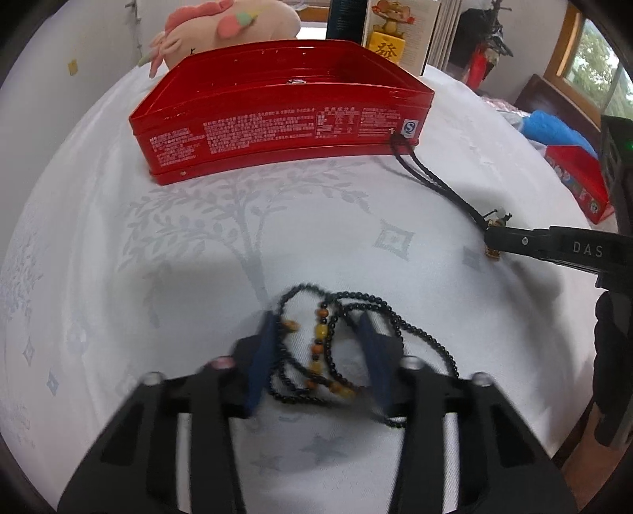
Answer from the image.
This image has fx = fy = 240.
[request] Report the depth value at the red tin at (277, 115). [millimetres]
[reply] Approximately 149 millimetres
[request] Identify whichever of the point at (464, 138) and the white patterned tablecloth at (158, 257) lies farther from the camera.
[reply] The point at (464, 138)
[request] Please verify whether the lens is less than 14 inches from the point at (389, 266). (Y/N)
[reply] Y
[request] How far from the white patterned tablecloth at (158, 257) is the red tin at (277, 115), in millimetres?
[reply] Approximately 128 millimetres
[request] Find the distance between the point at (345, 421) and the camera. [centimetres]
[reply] Approximately 10.1 centimetres
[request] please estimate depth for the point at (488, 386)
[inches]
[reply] Approximately 2.4 inches
